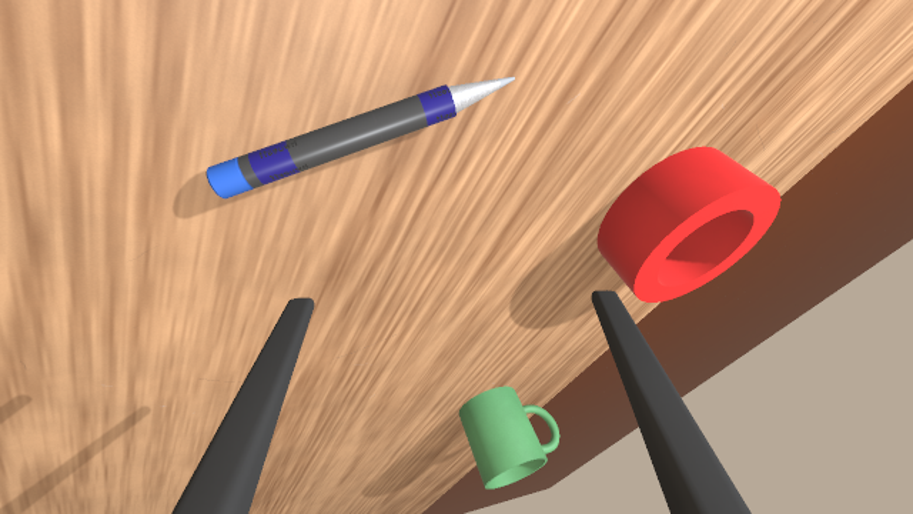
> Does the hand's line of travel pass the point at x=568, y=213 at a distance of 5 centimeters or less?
no
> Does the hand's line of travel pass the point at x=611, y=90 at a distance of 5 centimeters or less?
no
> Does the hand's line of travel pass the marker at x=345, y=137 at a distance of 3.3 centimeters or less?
no
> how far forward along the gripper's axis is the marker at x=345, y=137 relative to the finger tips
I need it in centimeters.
8.2
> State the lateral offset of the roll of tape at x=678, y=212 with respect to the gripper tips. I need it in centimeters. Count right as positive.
14.6
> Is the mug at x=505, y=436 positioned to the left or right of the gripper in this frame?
right
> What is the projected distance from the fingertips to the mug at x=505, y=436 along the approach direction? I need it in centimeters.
11.1
